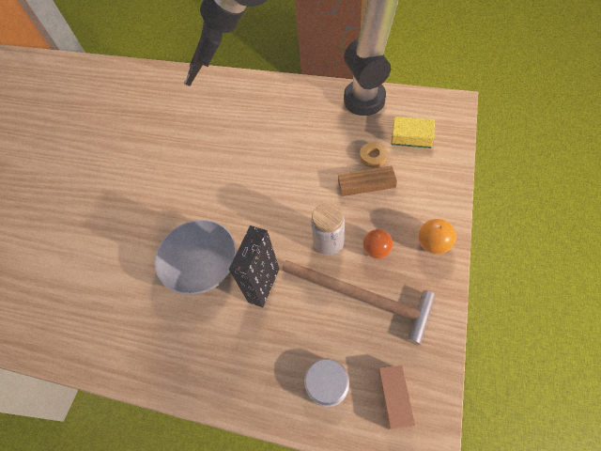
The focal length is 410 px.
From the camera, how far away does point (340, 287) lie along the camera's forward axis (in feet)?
2.888

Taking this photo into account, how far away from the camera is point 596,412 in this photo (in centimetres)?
138.9

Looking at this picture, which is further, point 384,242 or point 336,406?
point 384,242

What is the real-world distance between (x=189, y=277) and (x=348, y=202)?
1.367ft

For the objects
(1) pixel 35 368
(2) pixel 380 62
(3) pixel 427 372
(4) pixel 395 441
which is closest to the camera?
(4) pixel 395 441

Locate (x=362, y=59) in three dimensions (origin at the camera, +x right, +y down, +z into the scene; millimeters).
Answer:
(153, -407, 1016)

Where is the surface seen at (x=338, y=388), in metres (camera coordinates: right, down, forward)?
(0.071, 0.303, 0.771)

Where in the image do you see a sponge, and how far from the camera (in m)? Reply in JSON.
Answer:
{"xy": [413, 132], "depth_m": 1.055}

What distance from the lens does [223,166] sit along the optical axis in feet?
3.609

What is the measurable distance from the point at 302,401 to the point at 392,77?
191.8 cm

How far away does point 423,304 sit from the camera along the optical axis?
844mm

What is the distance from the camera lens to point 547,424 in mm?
1383

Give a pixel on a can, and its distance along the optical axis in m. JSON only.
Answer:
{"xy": [327, 382], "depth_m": 0.777}

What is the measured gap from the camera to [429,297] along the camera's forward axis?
2.791ft

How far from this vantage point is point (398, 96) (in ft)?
3.851

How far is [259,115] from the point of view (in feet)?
3.880

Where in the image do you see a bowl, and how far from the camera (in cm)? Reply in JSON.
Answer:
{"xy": [195, 256], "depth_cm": 96.8}

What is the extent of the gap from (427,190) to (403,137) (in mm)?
153

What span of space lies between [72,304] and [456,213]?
0.908 m

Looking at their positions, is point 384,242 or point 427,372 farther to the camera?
point 384,242
